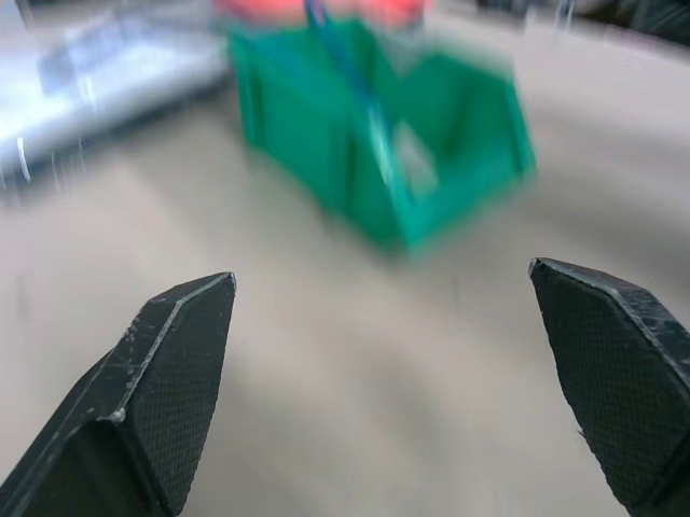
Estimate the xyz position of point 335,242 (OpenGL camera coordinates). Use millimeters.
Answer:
(-5, 9, -216)

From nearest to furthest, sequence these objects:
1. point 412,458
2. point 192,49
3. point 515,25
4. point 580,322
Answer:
point 580,322 < point 412,458 < point 192,49 < point 515,25

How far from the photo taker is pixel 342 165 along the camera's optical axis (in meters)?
0.217

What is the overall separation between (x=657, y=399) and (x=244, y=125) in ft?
0.870

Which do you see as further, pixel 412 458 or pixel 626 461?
pixel 412 458

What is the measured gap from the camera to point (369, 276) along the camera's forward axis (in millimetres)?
202

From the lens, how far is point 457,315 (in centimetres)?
18.4

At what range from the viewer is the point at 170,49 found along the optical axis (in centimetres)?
31.2

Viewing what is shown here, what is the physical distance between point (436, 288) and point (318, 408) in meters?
0.084

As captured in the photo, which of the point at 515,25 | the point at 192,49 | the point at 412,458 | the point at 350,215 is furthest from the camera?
the point at 515,25

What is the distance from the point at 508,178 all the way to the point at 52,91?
279mm

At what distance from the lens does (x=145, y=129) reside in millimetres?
281

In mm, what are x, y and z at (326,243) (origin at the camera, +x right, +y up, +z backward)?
(-10, 8, -216)

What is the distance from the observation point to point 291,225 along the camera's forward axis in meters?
0.223

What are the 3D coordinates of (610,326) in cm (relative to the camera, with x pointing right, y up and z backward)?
(4.5, -1.1, -7.1)

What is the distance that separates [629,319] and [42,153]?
0.278 m

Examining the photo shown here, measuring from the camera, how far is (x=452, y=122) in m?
0.266

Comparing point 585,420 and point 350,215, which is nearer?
point 585,420

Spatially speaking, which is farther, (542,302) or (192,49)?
(192,49)

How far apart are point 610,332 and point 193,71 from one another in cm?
29.2

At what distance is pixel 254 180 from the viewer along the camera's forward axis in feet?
0.821

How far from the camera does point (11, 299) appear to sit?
6.92 inches

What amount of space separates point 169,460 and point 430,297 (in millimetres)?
145
